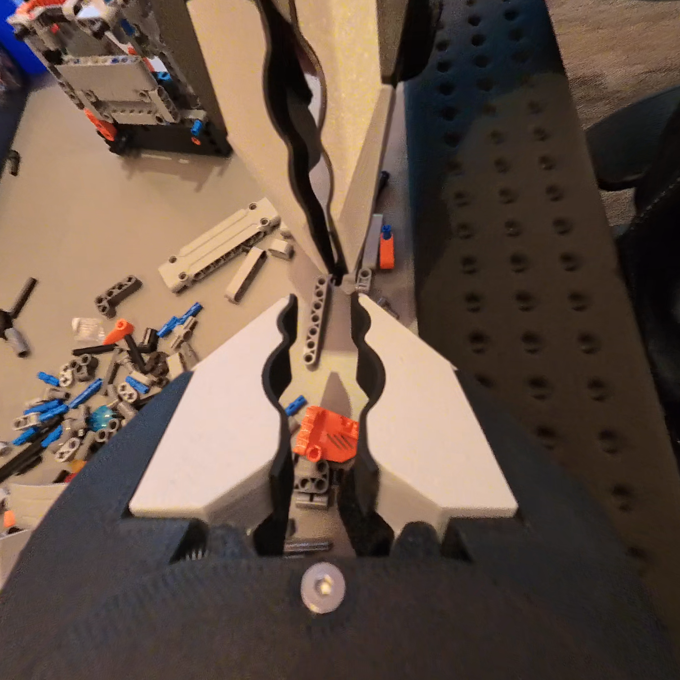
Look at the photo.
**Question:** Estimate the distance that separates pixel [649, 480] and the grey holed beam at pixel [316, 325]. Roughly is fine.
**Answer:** ~0.16 m.

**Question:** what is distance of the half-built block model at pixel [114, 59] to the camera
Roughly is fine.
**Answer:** ~0.21 m.

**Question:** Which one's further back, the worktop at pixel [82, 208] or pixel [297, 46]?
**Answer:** The worktop at pixel [82, 208].

